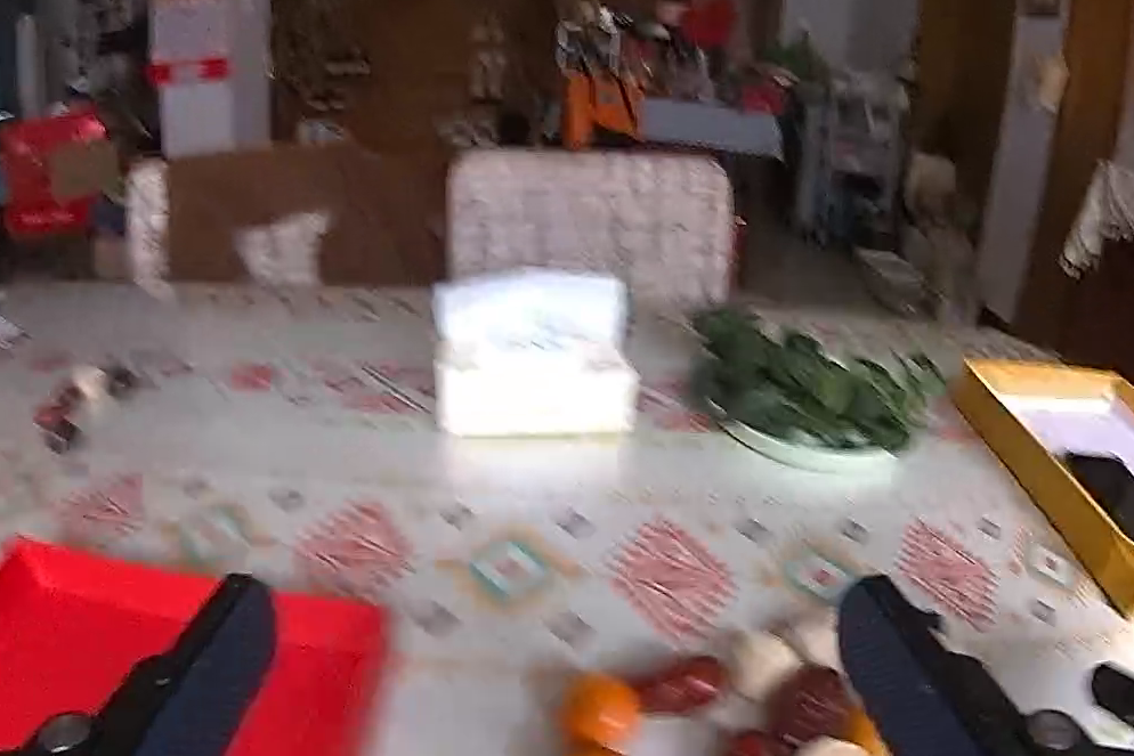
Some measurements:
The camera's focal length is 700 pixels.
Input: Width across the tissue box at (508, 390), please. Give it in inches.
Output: 2.4
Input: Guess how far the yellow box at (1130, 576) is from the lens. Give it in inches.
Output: 13.0
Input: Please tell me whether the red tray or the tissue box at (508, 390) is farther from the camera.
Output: tissue box
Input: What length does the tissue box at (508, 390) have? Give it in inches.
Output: 5.6
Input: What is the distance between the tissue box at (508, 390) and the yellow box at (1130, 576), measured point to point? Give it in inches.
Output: 17.9
